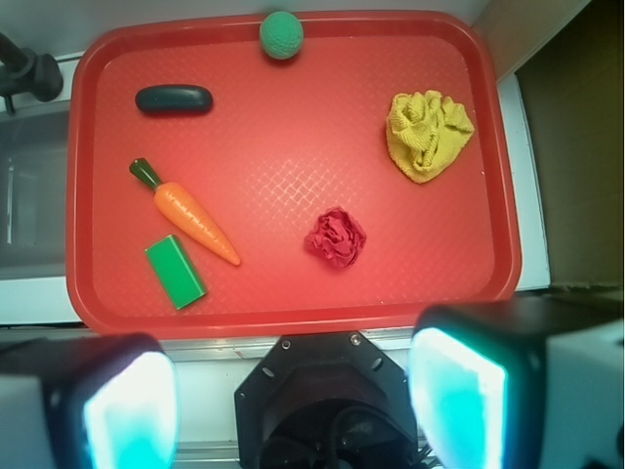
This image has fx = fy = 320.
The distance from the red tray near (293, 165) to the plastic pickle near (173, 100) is 0.123m.
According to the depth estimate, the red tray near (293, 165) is 0.296m from the camera.
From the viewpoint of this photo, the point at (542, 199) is 0.305m away.
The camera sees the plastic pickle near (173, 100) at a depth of 0.285m.
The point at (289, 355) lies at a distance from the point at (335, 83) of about 0.253m.
